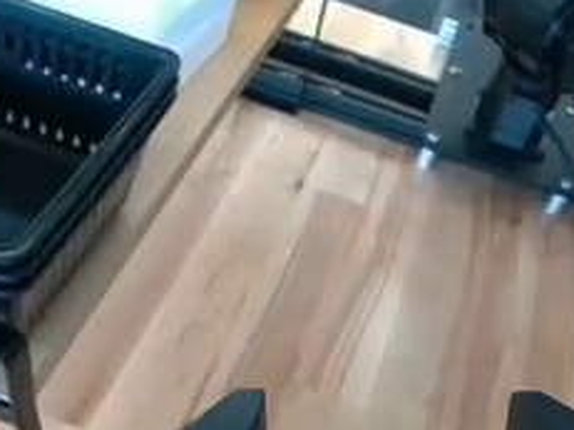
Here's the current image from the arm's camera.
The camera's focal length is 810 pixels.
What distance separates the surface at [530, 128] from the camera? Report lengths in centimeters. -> 61.6 cm
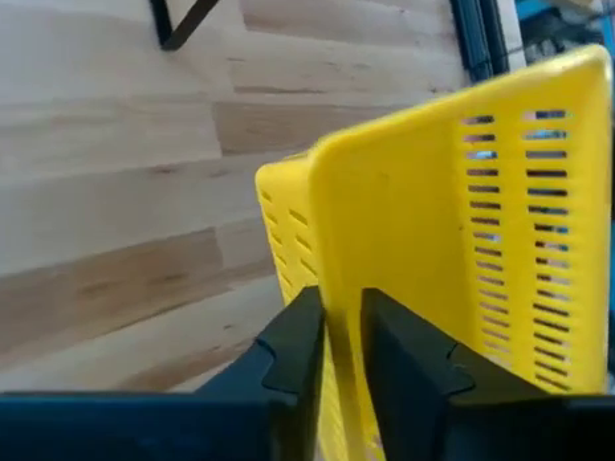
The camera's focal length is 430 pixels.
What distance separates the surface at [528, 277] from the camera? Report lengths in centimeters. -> 18.7 cm
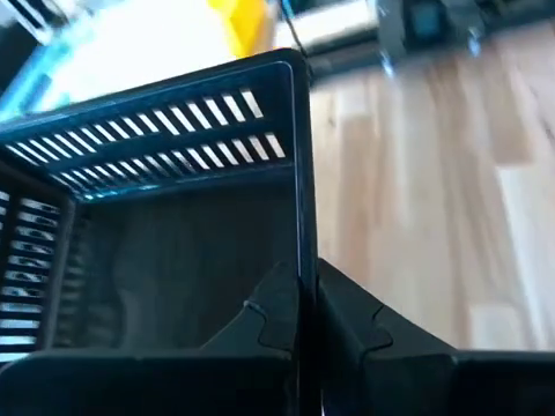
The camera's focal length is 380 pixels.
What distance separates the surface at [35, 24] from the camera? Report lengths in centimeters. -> 338.3 cm
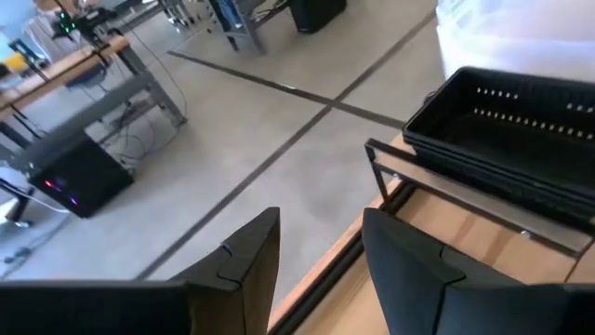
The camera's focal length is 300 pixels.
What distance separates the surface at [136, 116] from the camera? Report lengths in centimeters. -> 313.7 cm
